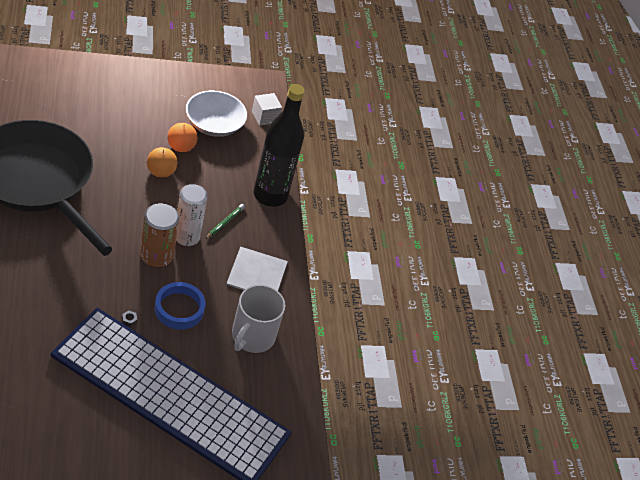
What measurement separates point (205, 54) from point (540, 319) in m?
1.56

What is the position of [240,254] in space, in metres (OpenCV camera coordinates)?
(-0.161, 0.029, 2.022)

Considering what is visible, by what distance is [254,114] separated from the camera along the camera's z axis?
90.45 inches

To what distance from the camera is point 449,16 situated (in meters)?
4.20

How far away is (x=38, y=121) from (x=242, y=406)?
30.35 inches

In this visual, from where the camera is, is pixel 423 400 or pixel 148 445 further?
pixel 423 400

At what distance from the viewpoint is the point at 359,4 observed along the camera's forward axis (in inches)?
162.41

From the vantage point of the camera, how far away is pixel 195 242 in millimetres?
2011

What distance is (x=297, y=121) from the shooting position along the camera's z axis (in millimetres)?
1979

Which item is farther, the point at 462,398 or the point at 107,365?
the point at 462,398

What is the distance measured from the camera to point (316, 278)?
3143 millimetres

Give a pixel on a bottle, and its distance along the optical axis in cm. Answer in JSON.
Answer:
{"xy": [281, 152], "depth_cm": 200.8}

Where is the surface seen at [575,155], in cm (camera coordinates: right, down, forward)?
(96.9, -32.1, 378.8)

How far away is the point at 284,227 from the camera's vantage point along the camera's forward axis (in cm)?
210.0

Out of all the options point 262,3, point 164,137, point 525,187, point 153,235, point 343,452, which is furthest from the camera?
point 262,3

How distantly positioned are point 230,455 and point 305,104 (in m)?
2.13

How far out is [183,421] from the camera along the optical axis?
5.713 ft

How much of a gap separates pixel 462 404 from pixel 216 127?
1.21m
